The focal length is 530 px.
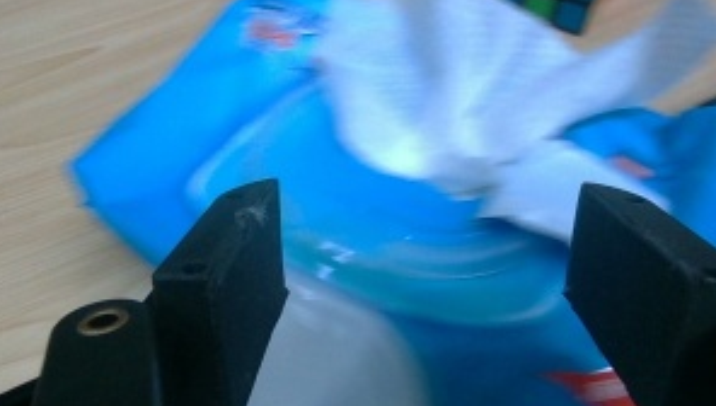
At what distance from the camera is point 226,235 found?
81mm

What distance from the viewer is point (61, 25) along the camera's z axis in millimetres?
308

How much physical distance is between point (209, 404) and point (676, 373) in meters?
0.065

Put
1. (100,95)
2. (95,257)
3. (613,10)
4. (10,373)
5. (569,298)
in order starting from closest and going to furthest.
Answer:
1. (569,298)
2. (10,373)
3. (95,257)
4. (100,95)
5. (613,10)

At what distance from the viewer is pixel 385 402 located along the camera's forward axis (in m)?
0.165

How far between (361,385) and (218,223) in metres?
0.101

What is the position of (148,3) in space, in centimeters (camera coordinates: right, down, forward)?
(-12.4, -11.9, 31.7)

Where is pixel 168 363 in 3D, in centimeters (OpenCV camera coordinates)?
(-2.6, 2.2, 7.3)

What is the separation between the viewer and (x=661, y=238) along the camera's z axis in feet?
0.250

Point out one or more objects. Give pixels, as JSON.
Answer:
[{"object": "pack", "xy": [231, 131]}]

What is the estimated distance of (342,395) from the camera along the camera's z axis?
167 mm

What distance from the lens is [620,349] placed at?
8.2 centimetres

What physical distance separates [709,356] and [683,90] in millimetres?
232

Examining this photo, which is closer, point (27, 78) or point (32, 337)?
point (32, 337)

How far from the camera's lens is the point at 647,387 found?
7.5cm

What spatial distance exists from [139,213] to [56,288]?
0.189 feet

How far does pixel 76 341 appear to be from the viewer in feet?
0.211

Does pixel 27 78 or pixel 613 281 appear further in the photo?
pixel 27 78
